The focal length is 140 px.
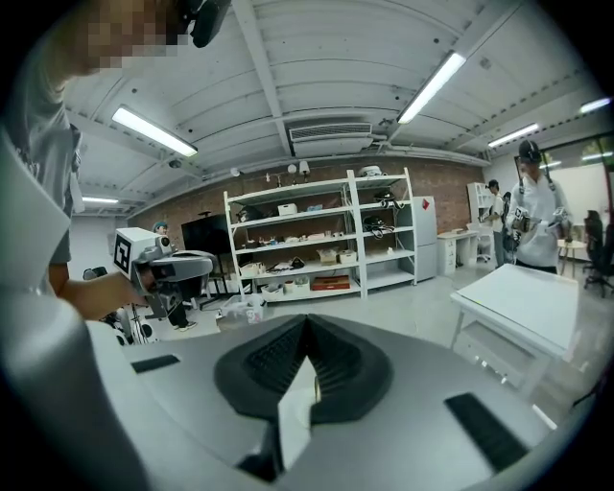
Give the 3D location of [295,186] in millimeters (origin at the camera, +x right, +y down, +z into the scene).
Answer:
(-172, -806, 1992)

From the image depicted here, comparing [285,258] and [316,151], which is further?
[285,258]

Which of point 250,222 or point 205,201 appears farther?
point 205,201

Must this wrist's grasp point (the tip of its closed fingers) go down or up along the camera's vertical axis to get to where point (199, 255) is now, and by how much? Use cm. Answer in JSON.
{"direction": "up", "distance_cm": 3.2}

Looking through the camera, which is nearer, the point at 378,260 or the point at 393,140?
the point at 378,260

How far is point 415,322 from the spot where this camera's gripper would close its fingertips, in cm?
189.6

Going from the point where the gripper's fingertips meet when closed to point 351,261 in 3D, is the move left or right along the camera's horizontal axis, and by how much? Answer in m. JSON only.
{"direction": "right", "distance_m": 0.650}

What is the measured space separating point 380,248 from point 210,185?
3.736 meters

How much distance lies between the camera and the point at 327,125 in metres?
1.693

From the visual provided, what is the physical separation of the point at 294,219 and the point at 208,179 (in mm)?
2066

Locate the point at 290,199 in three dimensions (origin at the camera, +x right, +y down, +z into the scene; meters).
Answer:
(-0.327, -0.789, 2.597)

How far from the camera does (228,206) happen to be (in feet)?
6.728

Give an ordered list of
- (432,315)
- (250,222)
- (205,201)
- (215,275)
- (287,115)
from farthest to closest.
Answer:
1. (205,201)
2. (215,275)
3. (250,222)
4. (287,115)
5. (432,315)

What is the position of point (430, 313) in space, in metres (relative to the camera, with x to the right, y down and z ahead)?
(1.483, 0.856, 1.341)

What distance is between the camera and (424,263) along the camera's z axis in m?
2.112

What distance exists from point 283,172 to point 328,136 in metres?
1.080

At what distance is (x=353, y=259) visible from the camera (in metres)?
2.067

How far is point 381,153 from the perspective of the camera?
232.0cm

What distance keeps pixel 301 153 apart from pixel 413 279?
2.900 meters

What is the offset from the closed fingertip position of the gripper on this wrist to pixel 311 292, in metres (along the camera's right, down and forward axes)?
(0.060, 0.741, 2.102)

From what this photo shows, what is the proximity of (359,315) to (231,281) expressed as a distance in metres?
2.534

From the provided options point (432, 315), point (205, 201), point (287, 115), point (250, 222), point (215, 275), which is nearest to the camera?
point (432, 315)

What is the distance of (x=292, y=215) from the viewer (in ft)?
6.630

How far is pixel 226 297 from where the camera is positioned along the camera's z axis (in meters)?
2.661

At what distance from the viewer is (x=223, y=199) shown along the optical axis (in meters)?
2.652

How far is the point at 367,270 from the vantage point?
267.8 cm

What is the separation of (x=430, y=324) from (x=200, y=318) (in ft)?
10.672
